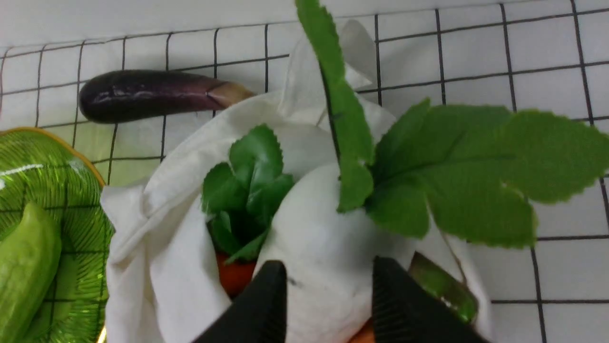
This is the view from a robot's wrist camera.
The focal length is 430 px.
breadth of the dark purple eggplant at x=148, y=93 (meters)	0.04
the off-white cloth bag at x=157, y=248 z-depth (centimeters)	22
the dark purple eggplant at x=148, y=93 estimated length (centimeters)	14
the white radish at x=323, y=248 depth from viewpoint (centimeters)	14
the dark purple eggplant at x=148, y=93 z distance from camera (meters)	0.35
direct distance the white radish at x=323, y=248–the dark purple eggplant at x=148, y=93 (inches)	11
